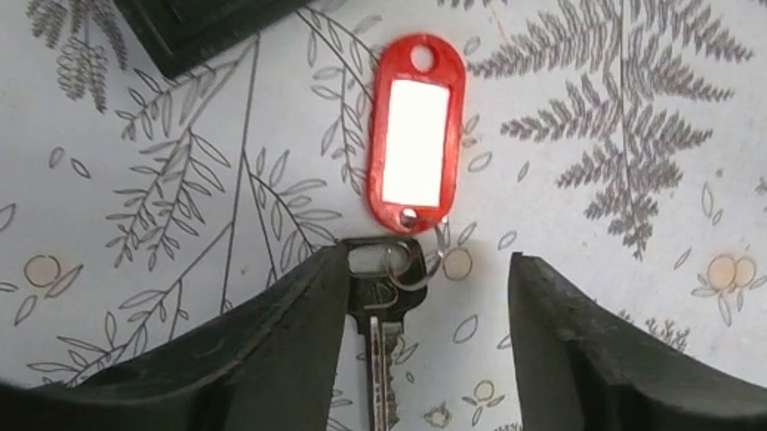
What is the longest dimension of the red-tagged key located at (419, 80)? About 4.9 centimetres
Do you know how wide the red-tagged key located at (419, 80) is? About 2.2 centimetres
